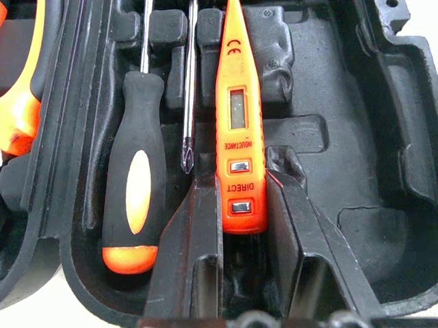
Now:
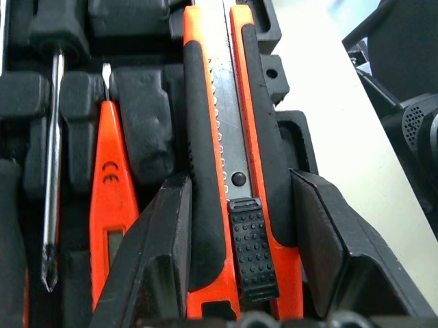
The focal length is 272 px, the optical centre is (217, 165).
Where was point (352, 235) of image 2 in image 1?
on the gripper
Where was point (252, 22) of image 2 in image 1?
out of view
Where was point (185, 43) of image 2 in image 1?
out of view
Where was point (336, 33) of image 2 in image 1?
out of view
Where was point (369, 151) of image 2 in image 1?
out of view
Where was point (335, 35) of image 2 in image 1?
out of view
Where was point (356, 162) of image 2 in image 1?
out of view
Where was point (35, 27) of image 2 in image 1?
out of view
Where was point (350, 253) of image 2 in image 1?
on the gripper
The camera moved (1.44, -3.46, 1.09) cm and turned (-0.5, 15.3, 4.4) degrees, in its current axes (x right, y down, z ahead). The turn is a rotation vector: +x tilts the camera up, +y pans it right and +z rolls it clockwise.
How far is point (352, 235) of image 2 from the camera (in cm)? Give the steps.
Same point in image 1: it moves with the camera, so can't triangulate
Depth ≈ 6.4 cm
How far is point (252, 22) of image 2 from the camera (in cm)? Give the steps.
Same point in image 1: out of view, so can't triangulate
Depth ≈ 12.2 cm
